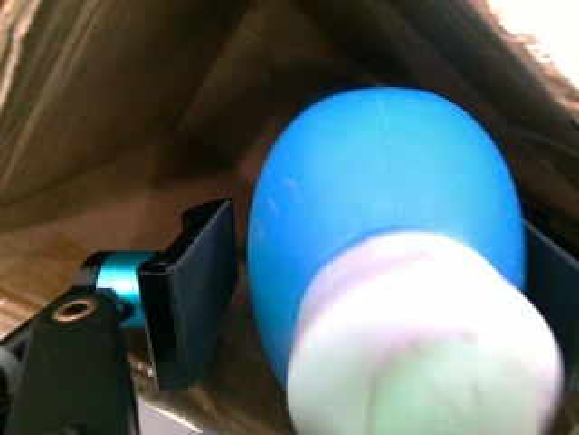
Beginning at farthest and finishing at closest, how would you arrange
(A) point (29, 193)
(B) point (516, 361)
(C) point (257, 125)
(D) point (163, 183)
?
(C) point (257, 125) → (D) point (163, 183) → (A) point (29, 193) → (B) point (516, 361)

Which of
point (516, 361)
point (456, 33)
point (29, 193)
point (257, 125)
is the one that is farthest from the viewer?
point (257, 125)

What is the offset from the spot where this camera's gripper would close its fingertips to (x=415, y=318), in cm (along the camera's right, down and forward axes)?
(-0.3, 0.6, -6.1)

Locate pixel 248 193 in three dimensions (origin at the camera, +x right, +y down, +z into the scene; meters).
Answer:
(-0.022, -0.013, 0.218)

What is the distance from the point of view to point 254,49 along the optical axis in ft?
0.693

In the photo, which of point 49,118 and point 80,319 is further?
point 49,118

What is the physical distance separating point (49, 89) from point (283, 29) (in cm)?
15.4

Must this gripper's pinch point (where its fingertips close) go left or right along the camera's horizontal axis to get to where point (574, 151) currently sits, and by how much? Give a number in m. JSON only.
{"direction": "right", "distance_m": 0.037}

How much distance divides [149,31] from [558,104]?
10.0cm

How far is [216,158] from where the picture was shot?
227mm

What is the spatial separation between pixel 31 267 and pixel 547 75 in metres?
0.106

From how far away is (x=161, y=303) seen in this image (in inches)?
2.80

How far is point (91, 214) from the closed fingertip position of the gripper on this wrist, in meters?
0.076

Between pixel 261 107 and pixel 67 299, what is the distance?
6.75 inches

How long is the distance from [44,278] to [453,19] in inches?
3.83

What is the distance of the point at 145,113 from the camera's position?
0.153m

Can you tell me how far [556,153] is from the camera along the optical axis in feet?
0.271

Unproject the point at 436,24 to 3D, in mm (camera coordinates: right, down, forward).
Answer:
(30, -39, 76)

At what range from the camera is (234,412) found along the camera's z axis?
7.8 centimetres

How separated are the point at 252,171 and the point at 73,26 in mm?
160

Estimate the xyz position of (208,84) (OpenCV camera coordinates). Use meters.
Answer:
(-0.043, -0.072, 0.219)

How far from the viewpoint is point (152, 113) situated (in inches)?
6.39

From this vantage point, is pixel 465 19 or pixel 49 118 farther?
pixel 49 118

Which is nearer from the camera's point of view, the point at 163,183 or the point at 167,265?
the point at 167,265

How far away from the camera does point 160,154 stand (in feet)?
0.595

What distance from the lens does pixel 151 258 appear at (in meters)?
0.078

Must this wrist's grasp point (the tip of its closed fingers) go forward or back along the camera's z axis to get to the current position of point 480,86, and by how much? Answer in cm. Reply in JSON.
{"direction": "back", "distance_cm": 3.4}
